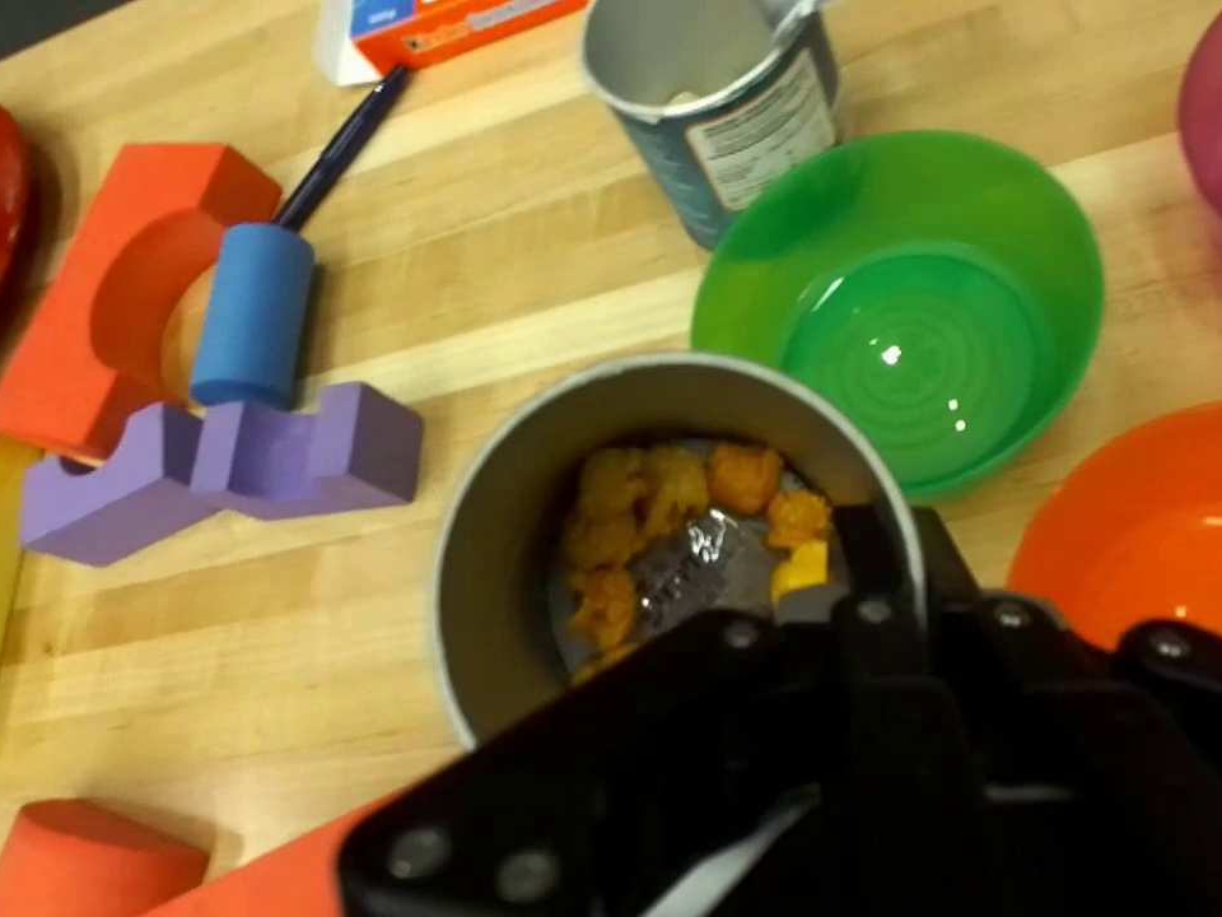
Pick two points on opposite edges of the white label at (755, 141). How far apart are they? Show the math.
True size ≈ 4.5 cm
Endpoints: (707, 175), (824, 94)
Size in pixels = √((824 − 707)² + (175 − 94)²) = 142 px
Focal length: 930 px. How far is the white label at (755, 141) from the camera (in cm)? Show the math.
Distance = focal length × true size / size in pixels = 930 × 4.5 / 142 = 29.5 cm
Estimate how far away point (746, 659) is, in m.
0.112
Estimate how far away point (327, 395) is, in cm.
35.2
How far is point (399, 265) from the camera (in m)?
0.414
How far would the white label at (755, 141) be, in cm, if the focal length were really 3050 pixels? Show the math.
Distance = focal length × true size / size in pixels = 3050 × 4.5 / 142 = 96.7 cm
